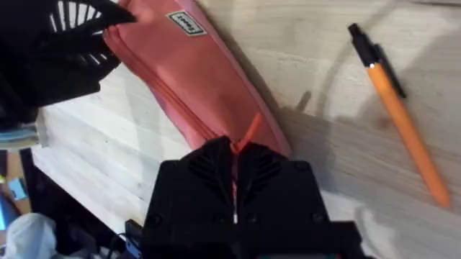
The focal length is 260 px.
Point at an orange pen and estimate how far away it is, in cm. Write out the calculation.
Pixel: (400, 118)
Edge pixels: (356, 23), (447, 205)
Apparent span = √((447 − 356)² + (205 − 23)²) = 203 px
Actual span ≈ 14.7 cm
Depth = focal length × actual span ÷ apparent span = 260 × 14.7 ÷ 203 = 18.8 cm
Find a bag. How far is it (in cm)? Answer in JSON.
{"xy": [194, 75], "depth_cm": 21.2}
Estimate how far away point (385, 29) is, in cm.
18.6
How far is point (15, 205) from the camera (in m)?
1.312
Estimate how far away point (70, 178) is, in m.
0.610
